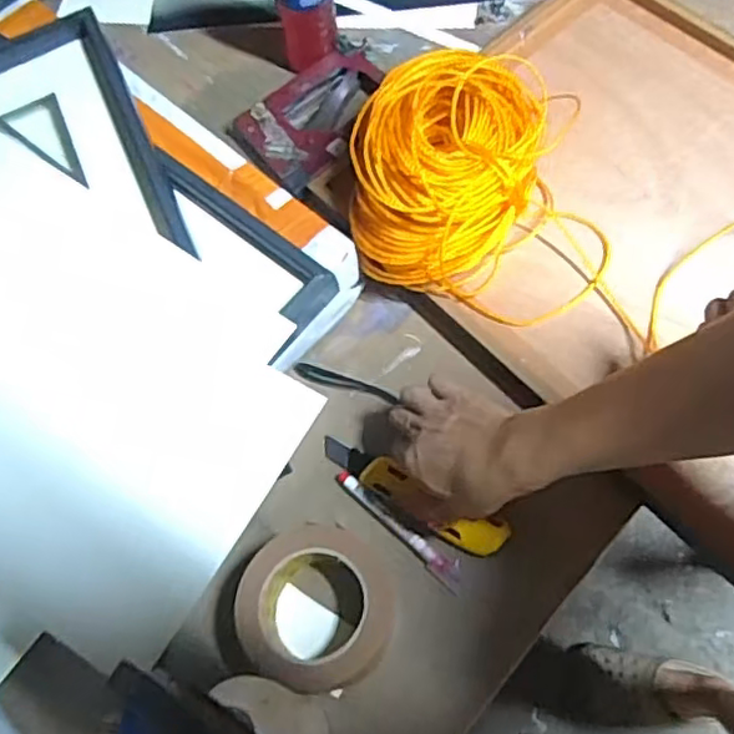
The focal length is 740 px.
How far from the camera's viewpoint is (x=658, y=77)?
75.8 centimetres

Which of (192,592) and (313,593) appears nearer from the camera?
(192,592)

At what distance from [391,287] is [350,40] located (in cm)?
34.5

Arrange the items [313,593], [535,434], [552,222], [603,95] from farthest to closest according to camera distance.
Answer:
[603,95], [552,222], [313,593], [535,434]

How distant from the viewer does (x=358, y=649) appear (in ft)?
1.872

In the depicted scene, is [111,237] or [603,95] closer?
[111,237]

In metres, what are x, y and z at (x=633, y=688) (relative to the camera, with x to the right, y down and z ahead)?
(0.434, 0.520, 1.200)

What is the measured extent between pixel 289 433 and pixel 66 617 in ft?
0.609

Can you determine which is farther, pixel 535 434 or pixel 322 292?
pixel 322 292

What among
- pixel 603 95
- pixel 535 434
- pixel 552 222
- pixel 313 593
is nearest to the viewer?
pixel 535 434

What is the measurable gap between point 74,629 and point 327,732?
197mm

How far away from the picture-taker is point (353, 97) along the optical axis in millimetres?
806

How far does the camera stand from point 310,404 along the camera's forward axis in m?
0.524

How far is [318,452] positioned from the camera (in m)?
0.653

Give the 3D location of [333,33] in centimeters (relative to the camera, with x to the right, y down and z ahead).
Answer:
(-3.7, -37.7, 82.7)

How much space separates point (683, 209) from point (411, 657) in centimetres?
47.5

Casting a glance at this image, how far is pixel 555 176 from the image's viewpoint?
0.715 metres

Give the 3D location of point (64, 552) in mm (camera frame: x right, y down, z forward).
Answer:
(-208, 127, 522)

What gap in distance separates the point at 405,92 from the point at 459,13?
0.826ft

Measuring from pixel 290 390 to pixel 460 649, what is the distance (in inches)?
9.75

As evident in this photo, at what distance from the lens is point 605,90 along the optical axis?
2.488ft

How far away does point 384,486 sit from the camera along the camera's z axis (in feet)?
2.026

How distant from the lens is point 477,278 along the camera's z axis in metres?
0.670
